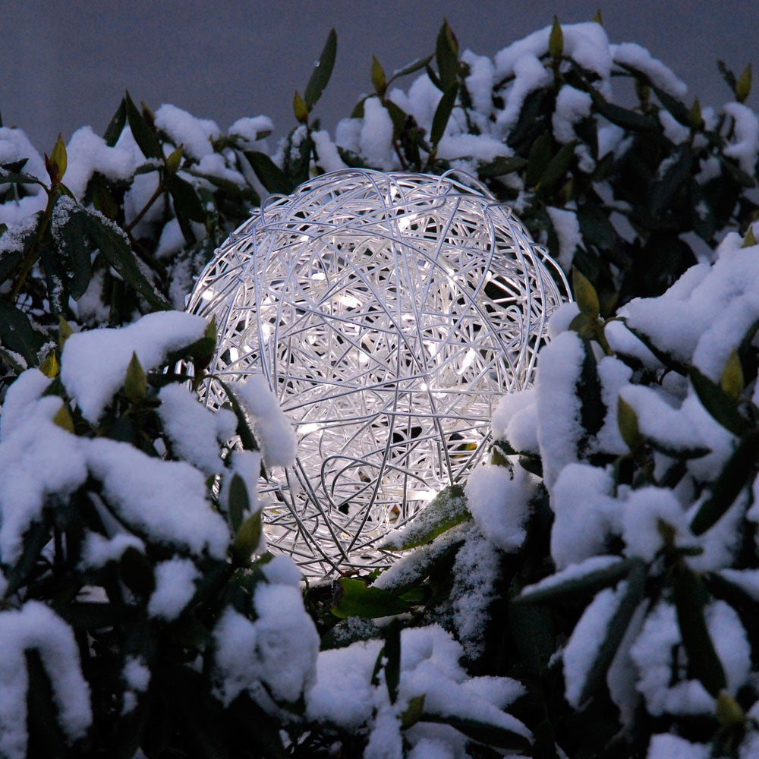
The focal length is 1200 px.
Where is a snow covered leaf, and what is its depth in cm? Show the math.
Location: (600, 637)
Endpoints: (568, 700), (638, 559)
Size in pixels = sqrt((638 - 568)^2 + (700 - 559)^2) = 157 px
Real size ≈ 10.2 cm
Distance = focal length * real size / size in pixels = 1200 * 10.2 / 157 = 78.0 cm
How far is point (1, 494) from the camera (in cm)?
87.9
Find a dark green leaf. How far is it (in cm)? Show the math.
Location: (614, 631)
Endpoints: (581, 709), (644, 563)
Size in pixels = sqrt((644 - 581)^2 + (709 - 563)^2) = 159 px
Real size ≈ 10.1 cm
Distance = focal length * real size / size in pixels = 1200 * 10.1 / 159 = 76.2 cm
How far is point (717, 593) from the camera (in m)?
0.807
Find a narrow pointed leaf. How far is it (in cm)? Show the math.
Location: (697, 631)
Endpoints: (682, 568), (713, 695)
Size in pixels = sqrt((713 - 682)^2 + (695 - 568)^2) = 131 px
Real size ≈ 8.3 cm
Distance = focal length * real size / size in pixels = 1200 * 8.3 / 131 = 76.0 cm
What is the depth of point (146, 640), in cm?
85.2
